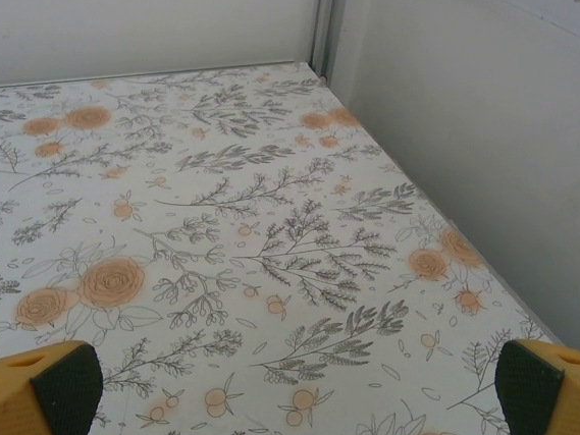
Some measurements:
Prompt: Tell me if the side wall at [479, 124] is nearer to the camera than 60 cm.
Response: Yes.

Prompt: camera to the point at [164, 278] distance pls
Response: 27.0 cm.

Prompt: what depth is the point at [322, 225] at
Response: 31.9 cm.

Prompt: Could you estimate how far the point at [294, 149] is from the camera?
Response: 38.6 cm.

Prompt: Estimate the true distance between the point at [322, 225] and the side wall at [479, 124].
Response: 22.1 cm.

